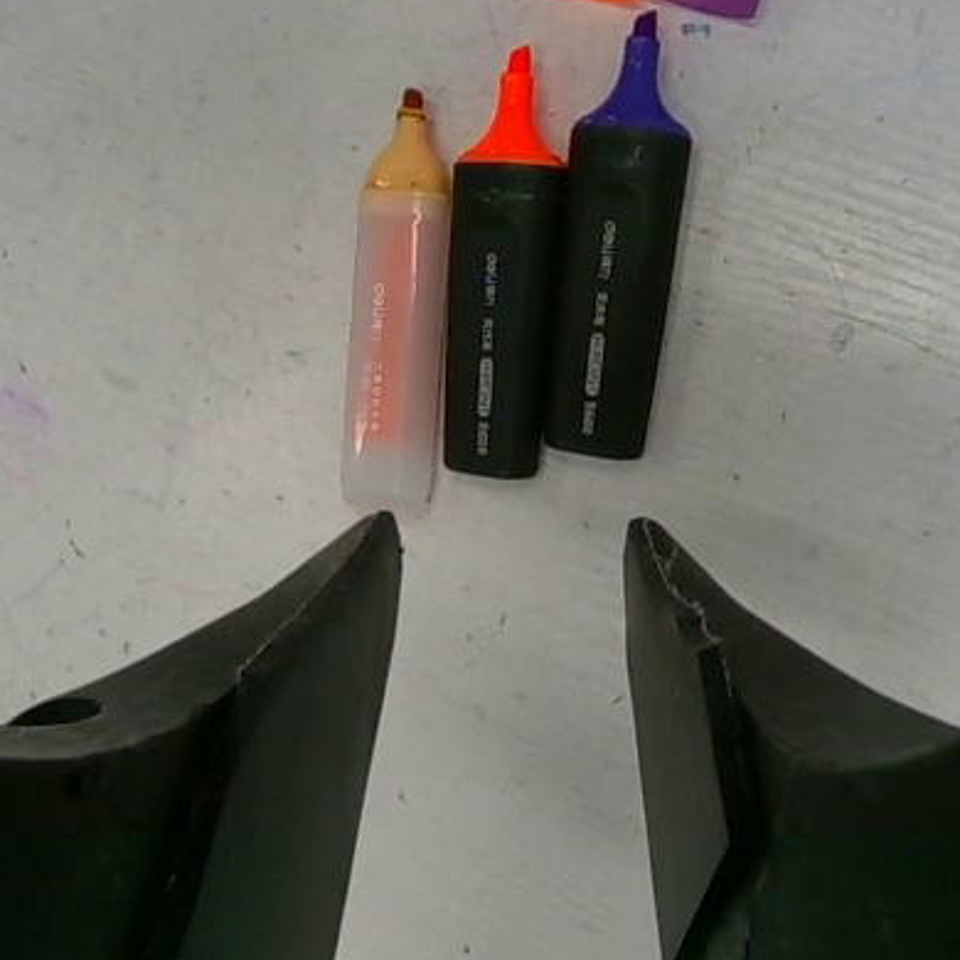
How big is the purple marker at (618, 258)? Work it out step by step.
True size ≈ 9.8 cm
Edges: (598, 456), (645, 13)
Size in the image = √((645 - 598)² + (456 - 13)²) = 445 px
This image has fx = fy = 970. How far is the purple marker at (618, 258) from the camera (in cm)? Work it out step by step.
Distance from the camera = focal length × true size / size in the image = 970 × 9.8 / 445 = 21.4 cm
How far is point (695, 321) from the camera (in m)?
0.223
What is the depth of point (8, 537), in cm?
29.6
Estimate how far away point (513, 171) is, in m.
0.217
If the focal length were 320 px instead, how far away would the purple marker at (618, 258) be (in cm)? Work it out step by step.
Distance from the camera = focal length × true size / size in the image = 320 × 9.8 / 445 = 7.0 cm
